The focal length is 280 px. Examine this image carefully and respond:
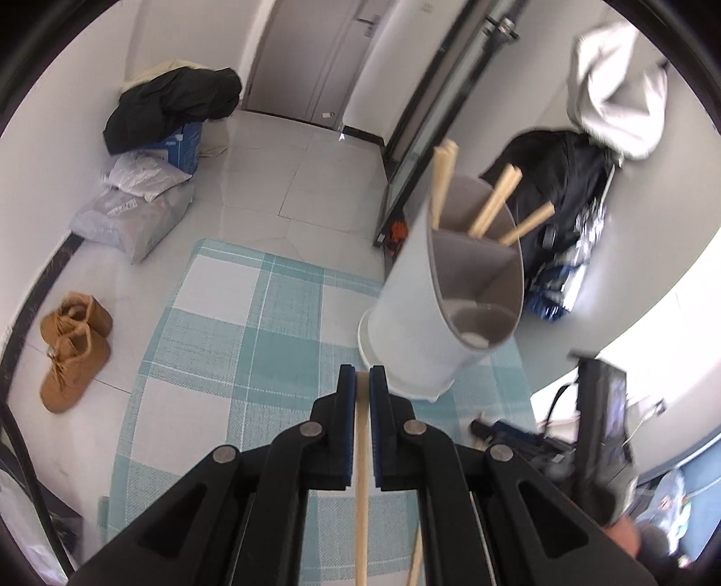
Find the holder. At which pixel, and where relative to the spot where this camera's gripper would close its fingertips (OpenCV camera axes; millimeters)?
(419,316), offset (40, -28, 55)

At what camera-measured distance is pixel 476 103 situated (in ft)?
2.38

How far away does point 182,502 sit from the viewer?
0.04 metres

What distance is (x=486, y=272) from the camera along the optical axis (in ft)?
0.74

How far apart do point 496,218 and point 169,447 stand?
1.053 ft

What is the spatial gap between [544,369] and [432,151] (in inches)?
27.85

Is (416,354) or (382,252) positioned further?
(382,252)

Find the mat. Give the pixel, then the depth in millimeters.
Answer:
(252, 316), 246 millimeters

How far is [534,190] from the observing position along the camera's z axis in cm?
32.8

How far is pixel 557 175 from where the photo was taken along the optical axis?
0.974 ft

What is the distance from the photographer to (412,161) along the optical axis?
3.587 ft

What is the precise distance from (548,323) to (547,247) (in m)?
0.15

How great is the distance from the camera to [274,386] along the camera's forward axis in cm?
21.5

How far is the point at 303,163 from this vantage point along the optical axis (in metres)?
1.37

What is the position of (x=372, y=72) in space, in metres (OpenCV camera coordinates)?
(0.094, -1.775, 1.539)

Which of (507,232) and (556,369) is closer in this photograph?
(507,232)

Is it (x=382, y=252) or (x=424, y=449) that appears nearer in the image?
(x=424, y=449)

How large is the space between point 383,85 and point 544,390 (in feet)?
7.29

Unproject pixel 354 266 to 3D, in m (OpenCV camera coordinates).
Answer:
(-0.020, -0.145, 0.986)
